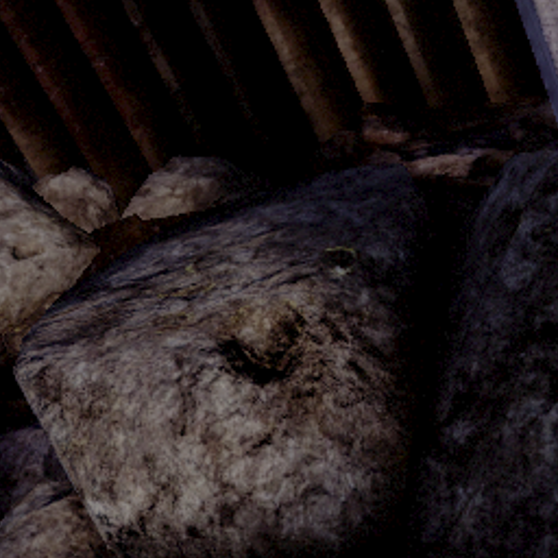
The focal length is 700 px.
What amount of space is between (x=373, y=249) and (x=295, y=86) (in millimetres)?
3081

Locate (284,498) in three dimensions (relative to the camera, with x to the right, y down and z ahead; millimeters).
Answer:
(43, 755, 2491)

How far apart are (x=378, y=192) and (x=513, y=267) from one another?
4.88 feet

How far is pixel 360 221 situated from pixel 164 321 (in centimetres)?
118

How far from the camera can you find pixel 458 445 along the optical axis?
246cm

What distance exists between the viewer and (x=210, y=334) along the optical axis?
2720mm

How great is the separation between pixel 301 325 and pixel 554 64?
181cm

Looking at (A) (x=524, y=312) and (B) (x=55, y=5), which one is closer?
(A) (x=524, y=312)

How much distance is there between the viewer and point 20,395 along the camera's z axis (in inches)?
184

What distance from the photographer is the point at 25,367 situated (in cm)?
282

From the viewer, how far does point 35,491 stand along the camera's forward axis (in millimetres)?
3149

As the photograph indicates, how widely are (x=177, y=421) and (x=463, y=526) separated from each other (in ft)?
3.38

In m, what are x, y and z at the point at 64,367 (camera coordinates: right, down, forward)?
(-0.72, 0.31, 2.75)

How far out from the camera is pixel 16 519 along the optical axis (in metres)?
3.05

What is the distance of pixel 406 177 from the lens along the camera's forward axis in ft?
13.4

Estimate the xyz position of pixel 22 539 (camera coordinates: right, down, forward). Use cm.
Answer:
(-92, 98, 297)

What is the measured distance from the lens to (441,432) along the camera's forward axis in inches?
101

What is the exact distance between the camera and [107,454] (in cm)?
264

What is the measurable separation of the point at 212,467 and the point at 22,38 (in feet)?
16.6
